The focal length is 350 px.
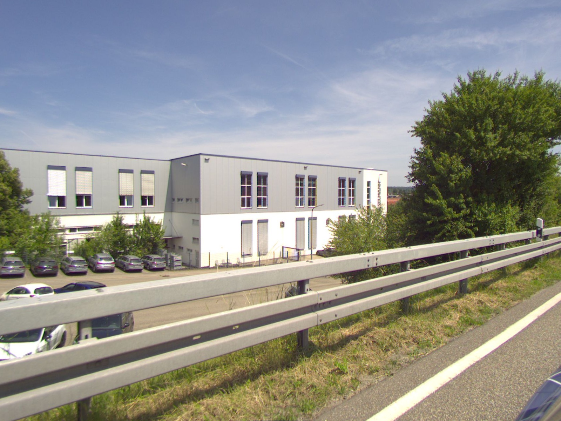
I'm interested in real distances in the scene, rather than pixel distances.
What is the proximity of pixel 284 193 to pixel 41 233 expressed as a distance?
109ft

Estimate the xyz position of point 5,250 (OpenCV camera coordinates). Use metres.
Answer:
(-26.26, 3.65, 33.15)

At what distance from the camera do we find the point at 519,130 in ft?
60.1

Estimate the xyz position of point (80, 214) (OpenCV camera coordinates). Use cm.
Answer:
(-2675, 46, 4639)

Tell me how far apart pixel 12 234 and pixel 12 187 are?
16.7ft

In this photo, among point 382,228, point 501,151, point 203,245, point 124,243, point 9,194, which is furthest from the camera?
point 203,245

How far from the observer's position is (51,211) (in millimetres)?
44226

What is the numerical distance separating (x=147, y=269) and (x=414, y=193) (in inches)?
1137

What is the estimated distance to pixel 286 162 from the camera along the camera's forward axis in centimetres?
5671

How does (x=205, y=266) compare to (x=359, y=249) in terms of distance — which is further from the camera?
(x=205, y=266)

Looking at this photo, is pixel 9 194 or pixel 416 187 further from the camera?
pixel 9 194

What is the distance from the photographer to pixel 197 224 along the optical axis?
47765 mm

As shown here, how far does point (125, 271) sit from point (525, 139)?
35.2 meters

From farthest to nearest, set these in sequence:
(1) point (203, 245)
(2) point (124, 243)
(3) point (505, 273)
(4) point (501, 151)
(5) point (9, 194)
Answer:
(1) point (203, 245)
(2) point (124, 243)
(5) point (9, 194)
(4) point (501, 151)
(3) point (505, 273)

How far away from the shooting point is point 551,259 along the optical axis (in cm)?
923

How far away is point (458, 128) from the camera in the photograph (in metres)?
19.4

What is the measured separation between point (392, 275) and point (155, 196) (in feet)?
139

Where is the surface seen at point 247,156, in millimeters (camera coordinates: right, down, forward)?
(-4890, -7697, 51741)

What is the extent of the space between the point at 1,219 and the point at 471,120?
41.4 m

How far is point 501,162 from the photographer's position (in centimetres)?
1950

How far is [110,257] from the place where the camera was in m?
35.3

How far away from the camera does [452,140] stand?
2012cm

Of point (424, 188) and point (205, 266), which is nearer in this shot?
point (424, 188)
